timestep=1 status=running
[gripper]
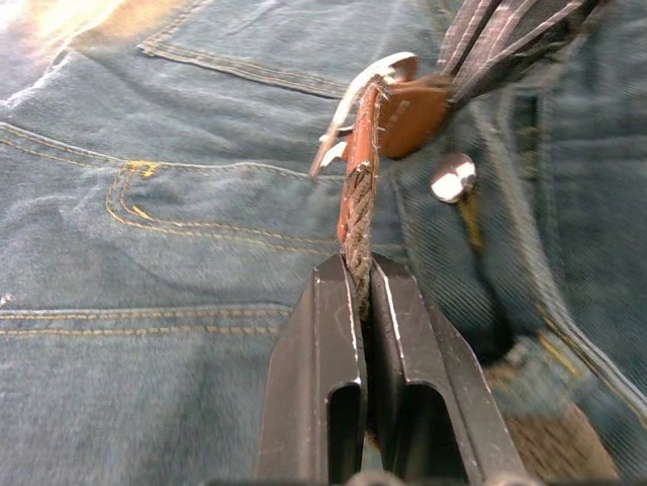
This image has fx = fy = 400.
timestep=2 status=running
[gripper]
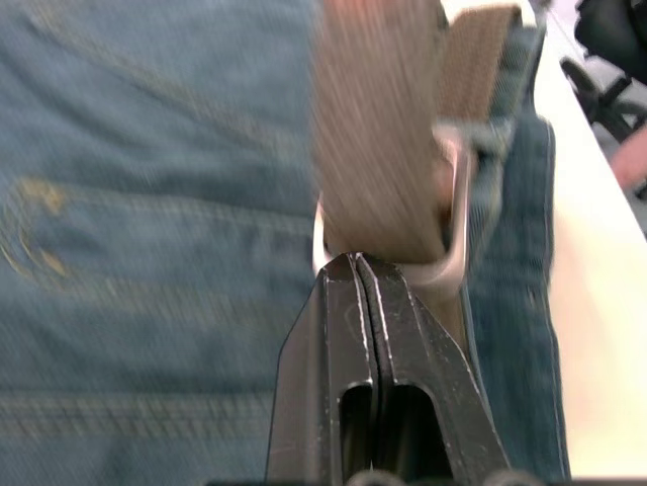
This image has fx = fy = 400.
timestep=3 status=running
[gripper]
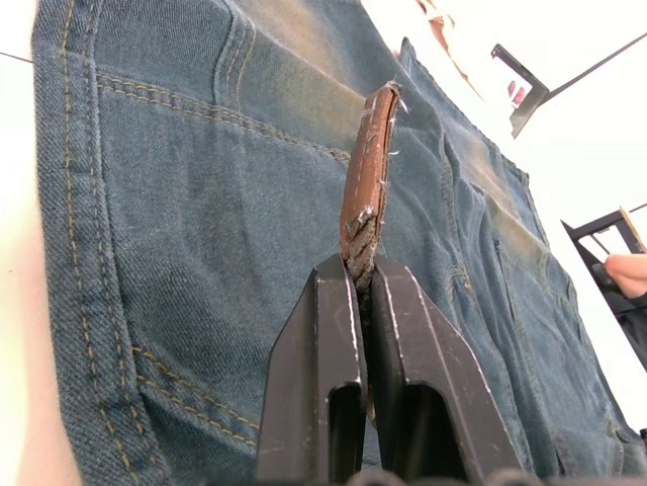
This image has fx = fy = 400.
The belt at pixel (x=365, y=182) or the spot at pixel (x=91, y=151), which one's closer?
the belt at pixel (x=365, y=182)
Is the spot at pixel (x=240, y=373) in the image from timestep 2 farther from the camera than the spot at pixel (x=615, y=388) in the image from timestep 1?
yes
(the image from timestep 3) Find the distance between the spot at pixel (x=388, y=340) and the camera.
6.7 cm
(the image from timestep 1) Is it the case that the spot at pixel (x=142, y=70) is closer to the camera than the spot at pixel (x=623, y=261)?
no
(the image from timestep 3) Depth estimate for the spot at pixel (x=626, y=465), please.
29.8 cm
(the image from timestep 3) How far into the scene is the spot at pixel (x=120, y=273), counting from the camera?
11.8 cm
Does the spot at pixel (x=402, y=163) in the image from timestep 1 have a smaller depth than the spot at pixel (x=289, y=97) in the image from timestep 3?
yes
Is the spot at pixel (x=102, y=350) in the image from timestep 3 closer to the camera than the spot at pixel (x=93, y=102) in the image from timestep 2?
yes
